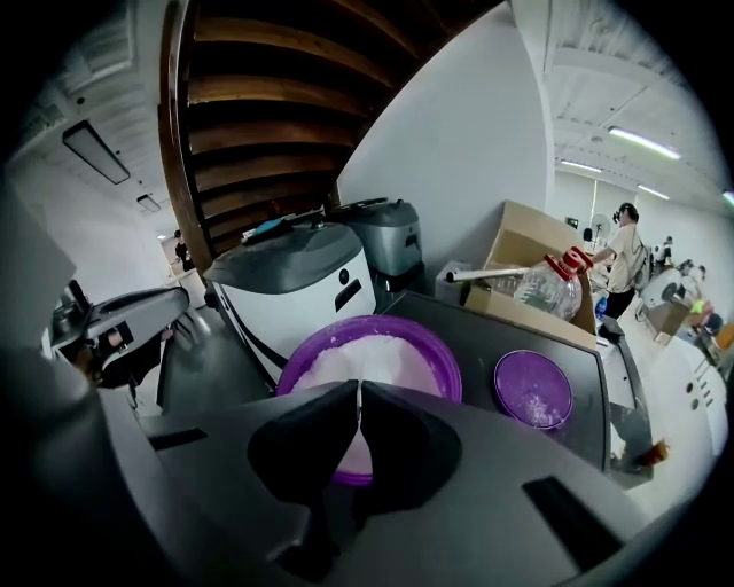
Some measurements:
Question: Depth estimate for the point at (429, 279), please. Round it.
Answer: That's 144 centimeters.

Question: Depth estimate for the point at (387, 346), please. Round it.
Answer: That's 20 centimeters.

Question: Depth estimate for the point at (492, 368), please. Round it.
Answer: That's 27 centimeters.

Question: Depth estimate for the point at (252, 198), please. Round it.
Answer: That's 112 centimeters.

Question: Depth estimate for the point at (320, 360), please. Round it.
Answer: That's 20 centimeters.

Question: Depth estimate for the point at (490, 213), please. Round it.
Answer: That's 92 centimeters.

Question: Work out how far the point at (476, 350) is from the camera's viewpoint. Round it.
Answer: 32 centimeters or so.

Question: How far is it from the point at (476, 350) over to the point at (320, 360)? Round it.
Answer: 32 centimeters or so.

